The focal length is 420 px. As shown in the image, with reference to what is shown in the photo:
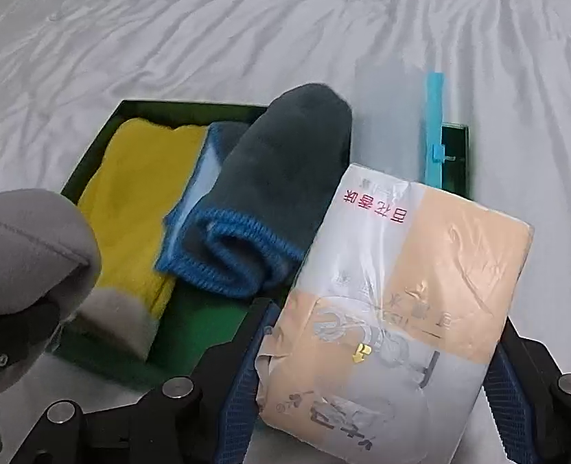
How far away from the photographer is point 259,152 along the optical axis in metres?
0.22

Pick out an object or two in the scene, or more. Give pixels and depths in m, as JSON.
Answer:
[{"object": "bed", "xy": [300, 2], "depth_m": 0.403}, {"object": "tissue pack", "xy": [403, 311], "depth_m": 0.091}]

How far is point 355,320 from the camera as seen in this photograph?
0.09m

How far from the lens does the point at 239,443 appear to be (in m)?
0.08

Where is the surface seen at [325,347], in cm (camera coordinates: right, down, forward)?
(0.8, 2.6, 9.4)

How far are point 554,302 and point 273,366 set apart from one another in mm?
173

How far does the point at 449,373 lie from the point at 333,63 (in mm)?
298

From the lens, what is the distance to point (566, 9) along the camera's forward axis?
365 millimetres

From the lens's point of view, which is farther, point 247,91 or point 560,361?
point 247,91

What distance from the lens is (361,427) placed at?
8.8cm

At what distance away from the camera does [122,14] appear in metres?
0.43

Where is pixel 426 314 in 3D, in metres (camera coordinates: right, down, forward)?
(0.031, 0.019, 0.090)

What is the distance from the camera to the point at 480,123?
0.27 meters

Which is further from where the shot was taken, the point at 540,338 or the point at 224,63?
the point at 224,63

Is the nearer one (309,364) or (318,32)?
(309,364)

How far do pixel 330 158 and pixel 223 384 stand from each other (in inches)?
6.81

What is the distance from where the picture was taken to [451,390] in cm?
8.5

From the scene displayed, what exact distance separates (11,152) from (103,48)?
0.15 m
